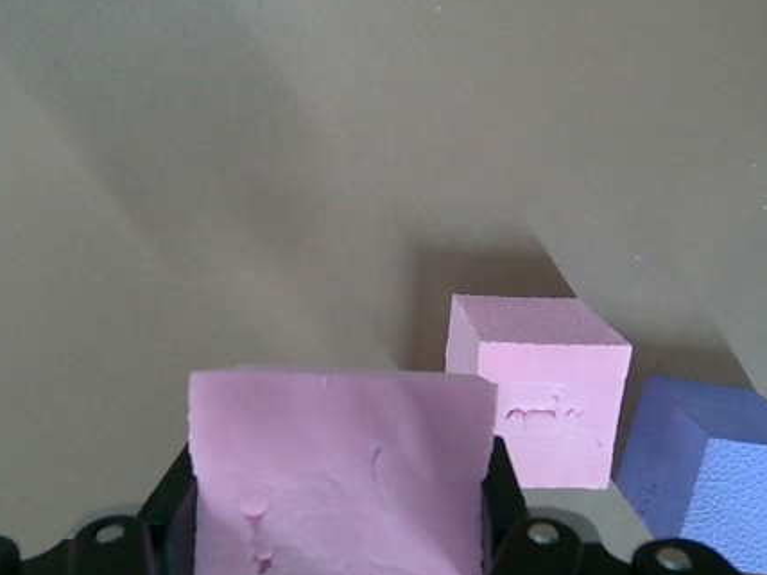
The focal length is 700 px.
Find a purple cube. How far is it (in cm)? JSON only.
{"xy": [724, 473], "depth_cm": 28.2}
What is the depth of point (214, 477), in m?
0.134
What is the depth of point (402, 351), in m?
0.324
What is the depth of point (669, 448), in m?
0.306
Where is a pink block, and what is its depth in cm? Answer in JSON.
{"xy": [556, 362], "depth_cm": 26.7}
